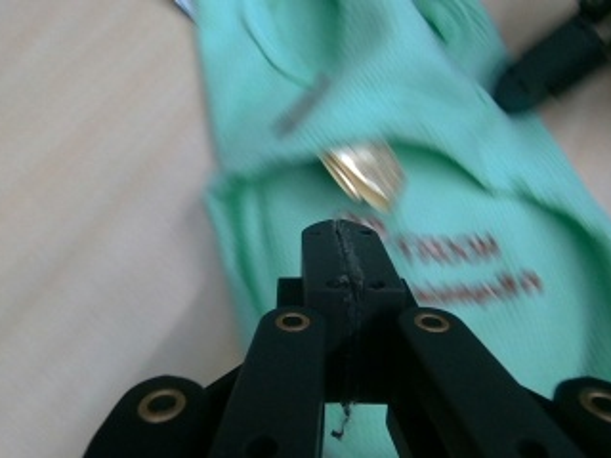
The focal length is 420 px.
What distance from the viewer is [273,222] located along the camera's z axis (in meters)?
0.160

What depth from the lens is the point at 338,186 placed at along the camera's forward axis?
0.550ft

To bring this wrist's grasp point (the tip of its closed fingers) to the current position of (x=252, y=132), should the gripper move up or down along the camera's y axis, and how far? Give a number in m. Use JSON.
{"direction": "up", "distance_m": 0.048}

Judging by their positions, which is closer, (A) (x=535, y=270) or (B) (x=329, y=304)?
(B) (x=329, y=304)

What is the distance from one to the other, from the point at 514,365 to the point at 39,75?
222 mm

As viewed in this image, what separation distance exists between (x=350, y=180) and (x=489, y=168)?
65 millimetres

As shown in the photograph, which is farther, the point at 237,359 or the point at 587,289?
the point at 587,289

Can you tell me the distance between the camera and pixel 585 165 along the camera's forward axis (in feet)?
0.607

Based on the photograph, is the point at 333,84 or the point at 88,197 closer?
the point at 88,197

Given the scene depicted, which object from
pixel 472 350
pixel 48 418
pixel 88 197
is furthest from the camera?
pixel 88 197

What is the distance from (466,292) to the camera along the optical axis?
15.8cm

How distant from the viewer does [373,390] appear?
0.258ft

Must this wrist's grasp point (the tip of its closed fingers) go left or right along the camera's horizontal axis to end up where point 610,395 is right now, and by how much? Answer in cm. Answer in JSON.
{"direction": "right", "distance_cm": 3.4}

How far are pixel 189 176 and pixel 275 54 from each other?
73mm

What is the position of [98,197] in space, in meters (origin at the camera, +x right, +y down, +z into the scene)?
(-0.079, -0.012, 0.156)

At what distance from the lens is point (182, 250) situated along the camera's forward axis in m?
0.152

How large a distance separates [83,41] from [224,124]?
7.7 cm

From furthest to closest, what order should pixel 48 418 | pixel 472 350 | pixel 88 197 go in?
1. pixel 88 197
2. pixel 48 418
3. pixel 472 350

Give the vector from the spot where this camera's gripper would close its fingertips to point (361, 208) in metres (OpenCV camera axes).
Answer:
(0.014, -0.016, 0.052)

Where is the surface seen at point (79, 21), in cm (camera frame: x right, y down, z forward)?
(-10.3, -9.4, 18.5)

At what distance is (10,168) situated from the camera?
156mm

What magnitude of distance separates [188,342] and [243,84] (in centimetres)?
11.1

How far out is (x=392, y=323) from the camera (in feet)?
0.248

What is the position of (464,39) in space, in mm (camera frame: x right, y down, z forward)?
(79, -95, 207)

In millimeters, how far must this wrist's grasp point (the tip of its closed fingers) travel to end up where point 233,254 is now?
52

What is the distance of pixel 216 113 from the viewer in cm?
17.5

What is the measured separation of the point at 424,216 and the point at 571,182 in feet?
0.233
